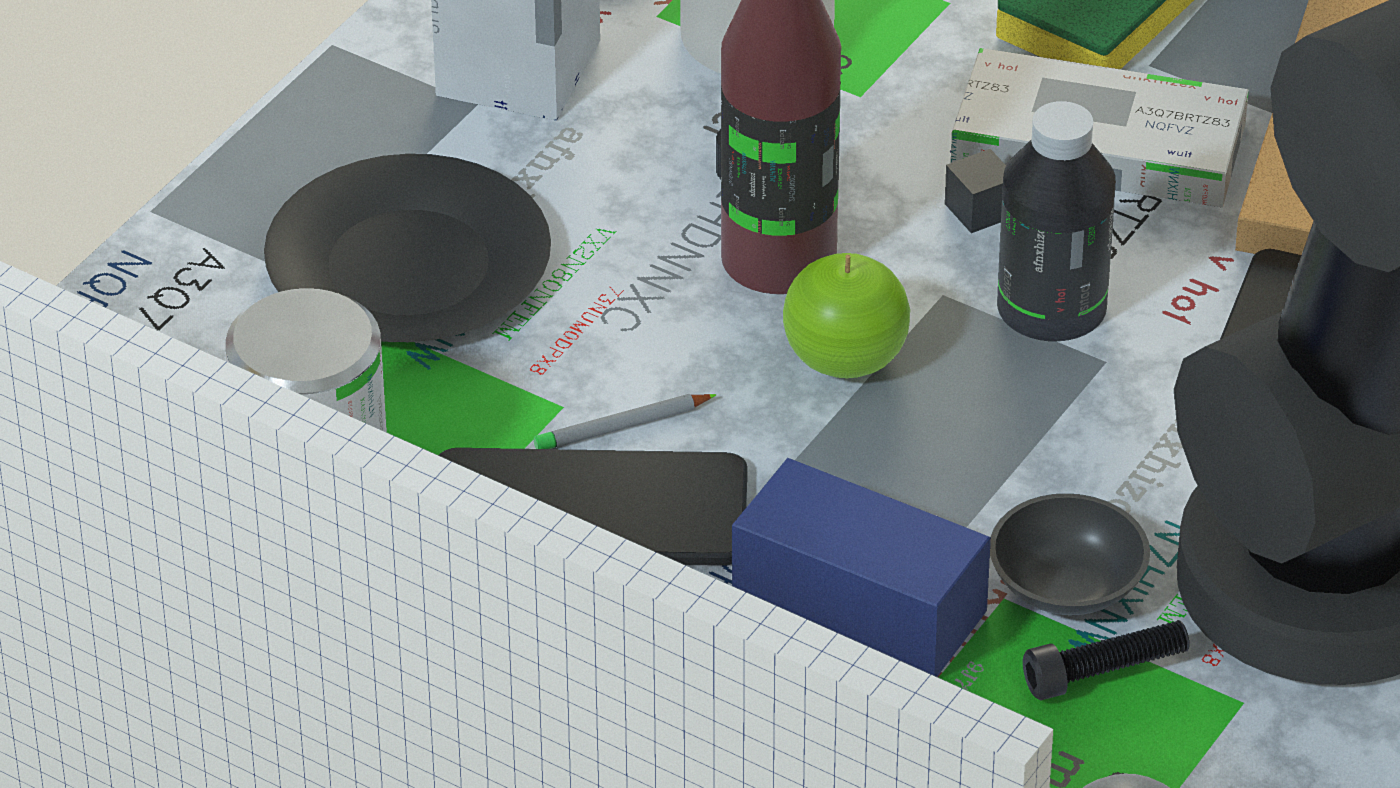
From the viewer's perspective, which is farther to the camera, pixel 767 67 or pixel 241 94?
pixel 241 94

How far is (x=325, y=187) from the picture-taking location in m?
2.633

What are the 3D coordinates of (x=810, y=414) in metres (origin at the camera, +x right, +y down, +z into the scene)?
(0.055, 0.010, 2.525)

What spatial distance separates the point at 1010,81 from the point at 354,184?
1.155 feet

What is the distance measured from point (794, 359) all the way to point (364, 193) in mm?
252

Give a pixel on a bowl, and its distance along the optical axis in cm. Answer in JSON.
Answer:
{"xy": [1069, 553], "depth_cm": 244.6}

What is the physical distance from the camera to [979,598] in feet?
7.892

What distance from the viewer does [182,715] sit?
2.018 metres

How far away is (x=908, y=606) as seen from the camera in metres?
2.365

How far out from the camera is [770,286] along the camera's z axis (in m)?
2.588

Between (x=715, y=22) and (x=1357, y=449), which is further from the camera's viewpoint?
(x=715, y=22)

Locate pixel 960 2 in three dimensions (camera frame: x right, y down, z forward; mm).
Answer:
(143, -214, 2767)

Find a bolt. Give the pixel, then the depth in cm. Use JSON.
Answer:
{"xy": [1099, 657], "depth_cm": 237.7}

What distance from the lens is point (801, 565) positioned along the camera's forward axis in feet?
7.830

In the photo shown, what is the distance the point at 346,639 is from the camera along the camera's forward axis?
1.923 meters

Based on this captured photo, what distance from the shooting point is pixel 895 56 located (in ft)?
8.967

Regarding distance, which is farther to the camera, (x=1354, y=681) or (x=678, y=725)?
(x=1354, y=681)

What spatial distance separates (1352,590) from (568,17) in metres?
0.559

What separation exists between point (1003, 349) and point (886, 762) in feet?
2.611
